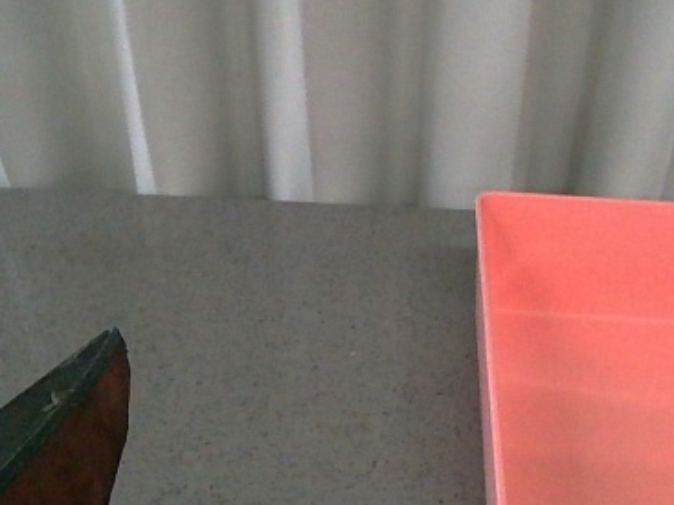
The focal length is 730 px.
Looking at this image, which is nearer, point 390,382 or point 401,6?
point 390,382

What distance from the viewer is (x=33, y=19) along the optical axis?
2.213 feet

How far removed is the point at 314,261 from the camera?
64.7 cm

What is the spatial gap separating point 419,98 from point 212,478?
392mm

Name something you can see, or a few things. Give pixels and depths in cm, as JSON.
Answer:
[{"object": "bin", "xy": [654, 384], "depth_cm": 50.8}]

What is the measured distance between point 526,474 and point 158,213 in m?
0.430

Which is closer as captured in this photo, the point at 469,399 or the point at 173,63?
the point at 469,399

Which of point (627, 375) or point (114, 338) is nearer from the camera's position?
point (114, 338)

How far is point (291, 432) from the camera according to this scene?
0.487m

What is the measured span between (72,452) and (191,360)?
467 mm

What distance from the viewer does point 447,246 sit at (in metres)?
0.665

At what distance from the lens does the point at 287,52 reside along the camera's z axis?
2.110 feet

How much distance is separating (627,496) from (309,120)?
15.99 inches

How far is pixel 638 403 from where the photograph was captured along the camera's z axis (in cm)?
49.4

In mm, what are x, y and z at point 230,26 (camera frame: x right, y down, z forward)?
(-100, -213, 676)

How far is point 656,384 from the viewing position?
508 millimetres

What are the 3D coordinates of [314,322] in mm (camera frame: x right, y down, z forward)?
(-17, 54, 579)

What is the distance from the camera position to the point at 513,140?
2.171 ft
